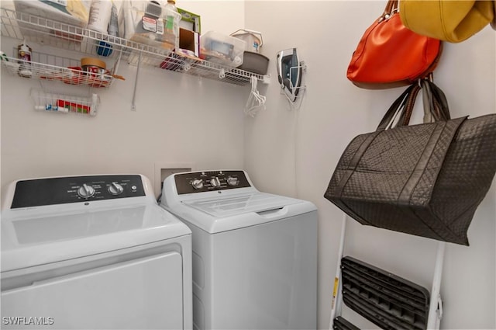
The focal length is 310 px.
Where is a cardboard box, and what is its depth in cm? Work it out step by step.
Pixel: (189, 43)
Endpoints: (184, 29), (193, 55)
Size in pixels = √((193 − 184)² + (55 − 29)²) = 28 px
Physical size ≈ 14.9 cm
Distance = focal length × physical size ÷ size in pixels = 310 × 14.9 ÷ 28 = 165.0 cm
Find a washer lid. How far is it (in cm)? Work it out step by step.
Pixel: (239, 210)
Endpoints: (167, 209), (315, 206)
Size in pixels = √((315 − 167)² + (209 − 206)²) = 148 px
Physical size ≈ 67.6 cm
Distance = focal length × physical size ÷ size in pixels = 310 × 67.6 ÷ 148 = 141.6 cm
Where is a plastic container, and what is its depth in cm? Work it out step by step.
Pixel: (222, 49)
Endpoints: (200, 42), (242, 55)
Size in pixels = √((242 − 200)² + (55 − 42)²) = 44 px
Physical size ≈ 24.5 cm
Distance = focal length × physical size ÷ size in pixels = 310 × 24.5 ÷ 44 = 172.6 cm
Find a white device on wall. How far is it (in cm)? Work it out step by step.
Pixel: (289, 73)
Endpoints: (287, 49), (292, 101)
Size in pixels = √((292 − 287)² + (101 − 49)²) = 52 px
Physical size ≈ 30.0 cm
Distance = focal length × physical size ÷ size in pixels = 310 × 30.0 ÷ 52 = 178.8 cm
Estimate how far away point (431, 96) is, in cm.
114.8
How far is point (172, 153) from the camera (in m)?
1.880
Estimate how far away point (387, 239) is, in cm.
136.6
